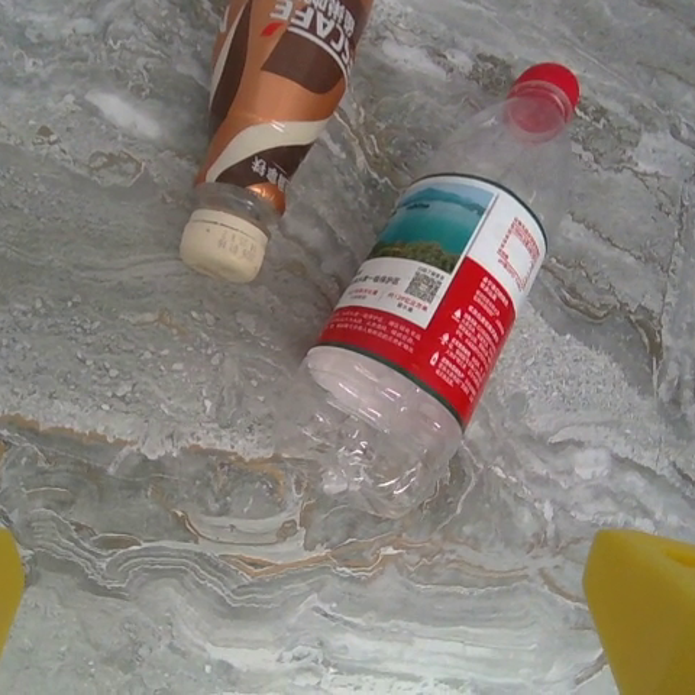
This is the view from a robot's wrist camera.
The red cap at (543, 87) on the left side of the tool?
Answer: No
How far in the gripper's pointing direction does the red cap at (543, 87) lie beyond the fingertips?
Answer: 22.8 centimeters
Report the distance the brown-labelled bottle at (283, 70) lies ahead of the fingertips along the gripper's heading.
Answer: 16.7 centimeters
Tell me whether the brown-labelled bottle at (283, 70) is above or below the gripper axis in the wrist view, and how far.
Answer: 7.4 centimeters up
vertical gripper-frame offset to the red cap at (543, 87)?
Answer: 6.8 centimeters up
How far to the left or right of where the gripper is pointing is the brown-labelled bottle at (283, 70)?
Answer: 0.7 centimeters to the left
